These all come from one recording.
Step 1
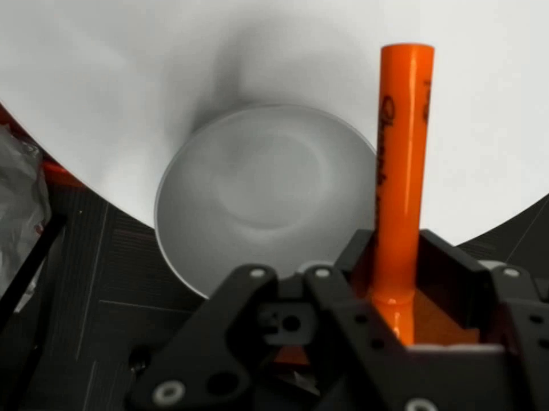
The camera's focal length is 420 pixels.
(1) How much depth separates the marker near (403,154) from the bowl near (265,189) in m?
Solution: ~0.229 m
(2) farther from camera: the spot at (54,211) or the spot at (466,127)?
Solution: the spot at (54,211)
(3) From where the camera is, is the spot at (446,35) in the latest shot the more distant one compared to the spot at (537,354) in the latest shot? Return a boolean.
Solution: true
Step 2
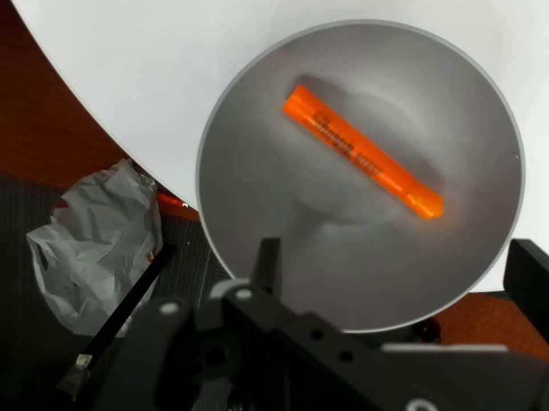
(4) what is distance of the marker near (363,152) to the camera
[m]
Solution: ~0.257 m
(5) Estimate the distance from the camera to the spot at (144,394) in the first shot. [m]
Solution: ~0.082 m
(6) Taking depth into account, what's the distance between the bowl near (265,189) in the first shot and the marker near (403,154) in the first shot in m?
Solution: ~0.235 m
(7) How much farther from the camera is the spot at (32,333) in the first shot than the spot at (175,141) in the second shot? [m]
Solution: 1.067 m
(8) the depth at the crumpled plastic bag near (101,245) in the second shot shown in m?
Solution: ~0.911 m
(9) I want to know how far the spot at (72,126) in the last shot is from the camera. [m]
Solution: ~1.088 m
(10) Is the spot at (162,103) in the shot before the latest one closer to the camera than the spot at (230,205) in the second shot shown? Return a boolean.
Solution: false
